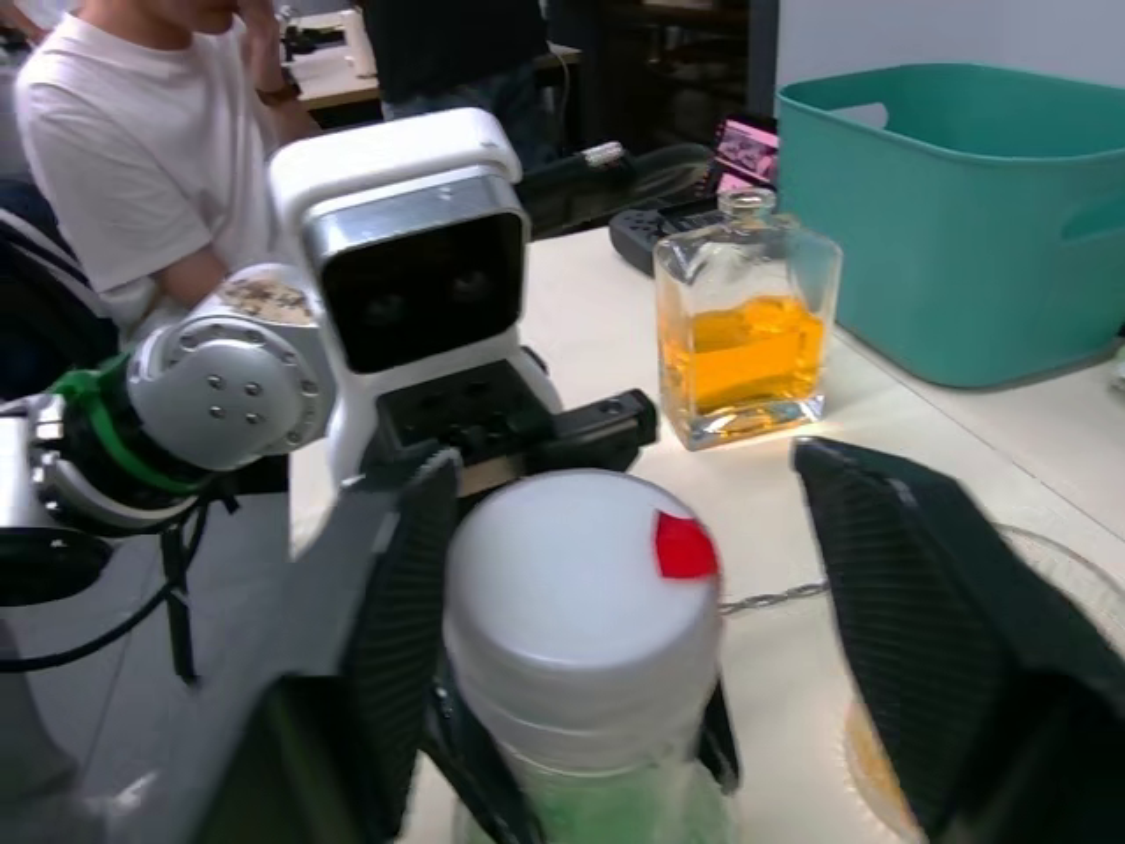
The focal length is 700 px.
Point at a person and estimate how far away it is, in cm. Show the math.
Pixel: (122, 141)
Edge pixels: (39, 189), (295, 96)
Size in the image = √((295 − 39)² + (189 − 96)²) = 272 px
Actual size ≈ 34.0 cm
Distance = focal length × actual size ÷ size in the image = 700 × 34.0 ÷ 272 = 87.5 cm
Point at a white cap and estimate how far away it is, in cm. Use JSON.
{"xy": [582, 607], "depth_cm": 9.1}
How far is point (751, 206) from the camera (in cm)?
35.5
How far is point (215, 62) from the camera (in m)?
0.891
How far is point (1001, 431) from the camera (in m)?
0.402
